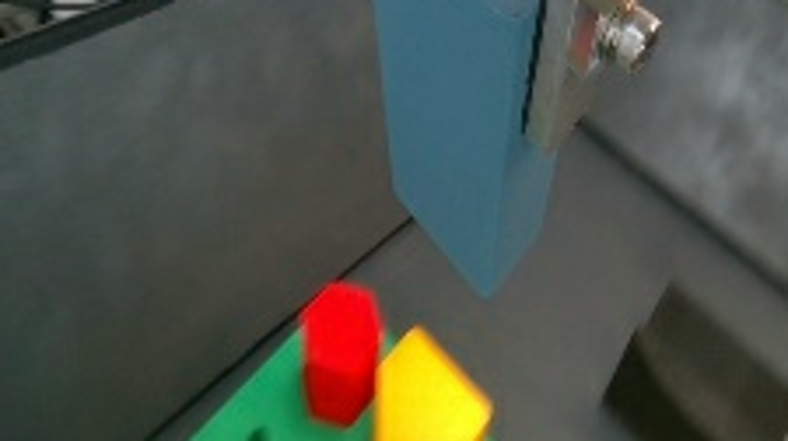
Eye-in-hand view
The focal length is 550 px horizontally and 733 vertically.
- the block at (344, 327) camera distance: 0.341 metres.
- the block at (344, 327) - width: 0.042 metres.
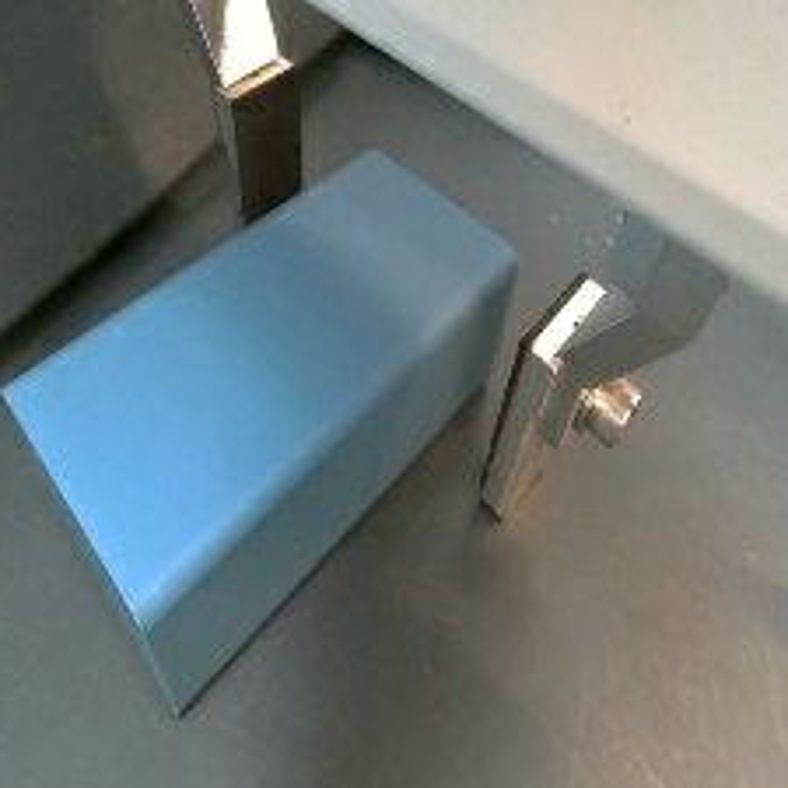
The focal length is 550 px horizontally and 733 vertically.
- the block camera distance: 0.097 metres.
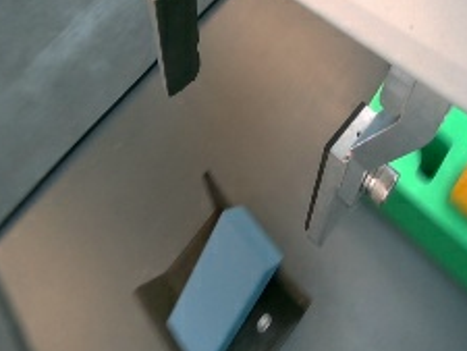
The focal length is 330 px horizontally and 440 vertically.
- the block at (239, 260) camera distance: 0.248 metres.
